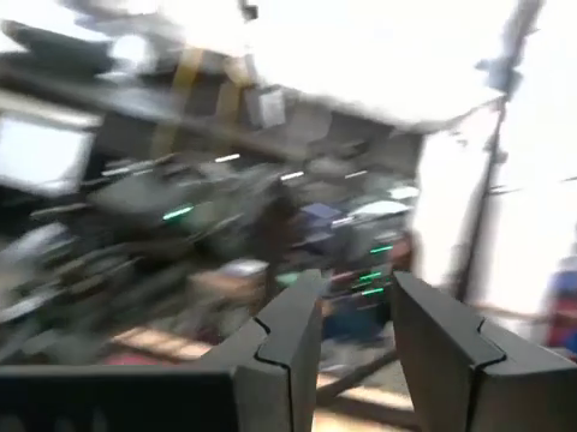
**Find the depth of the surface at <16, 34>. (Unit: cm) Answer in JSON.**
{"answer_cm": 367.7}

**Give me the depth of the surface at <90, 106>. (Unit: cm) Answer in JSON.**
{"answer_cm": 397.3}

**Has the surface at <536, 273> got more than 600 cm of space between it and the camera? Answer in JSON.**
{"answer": false}

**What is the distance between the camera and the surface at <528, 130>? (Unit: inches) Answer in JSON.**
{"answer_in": 133.8}

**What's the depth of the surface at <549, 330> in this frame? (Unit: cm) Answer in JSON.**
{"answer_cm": 352.3}

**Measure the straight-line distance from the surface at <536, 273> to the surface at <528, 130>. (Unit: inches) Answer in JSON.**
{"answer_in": 53.6}

